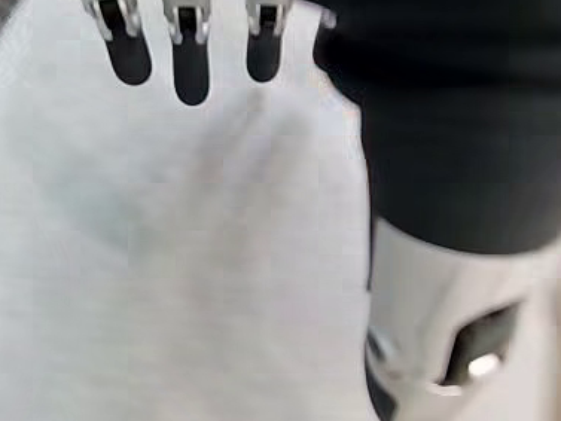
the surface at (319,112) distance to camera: 20.1 centimetres.
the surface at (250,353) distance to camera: 17.9 centimetres.
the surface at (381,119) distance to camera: 6.3 centimetres.
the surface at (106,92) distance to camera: 19.9 centimetres.
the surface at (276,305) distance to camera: 18.4 centimetres.
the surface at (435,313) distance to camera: 7.7 centimetres.
